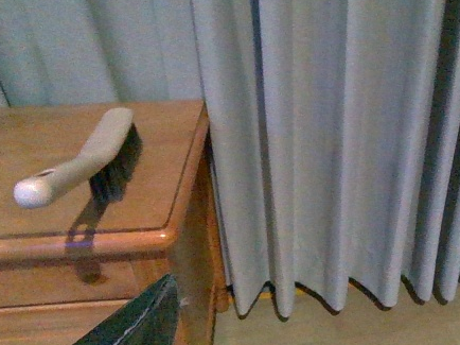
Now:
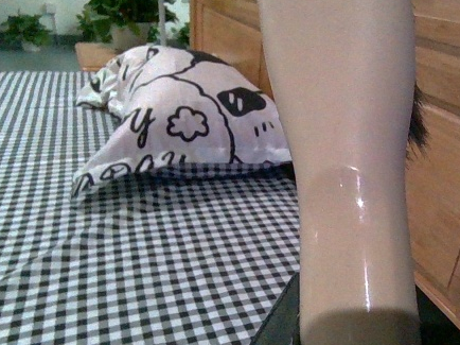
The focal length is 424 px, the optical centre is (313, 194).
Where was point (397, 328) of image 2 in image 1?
on the gripper
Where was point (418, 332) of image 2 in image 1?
on the gripper
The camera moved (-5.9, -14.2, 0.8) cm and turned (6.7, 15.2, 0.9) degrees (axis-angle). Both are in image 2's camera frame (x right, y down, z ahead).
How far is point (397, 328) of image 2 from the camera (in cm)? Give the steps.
In image 1: it moves with the camera, so can't triangulate
Depth ≈ 7.5 cm
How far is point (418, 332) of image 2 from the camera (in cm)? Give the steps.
In image 1: it moves with the camera, so can't triangulate
Depth ≈ 7.7 cm
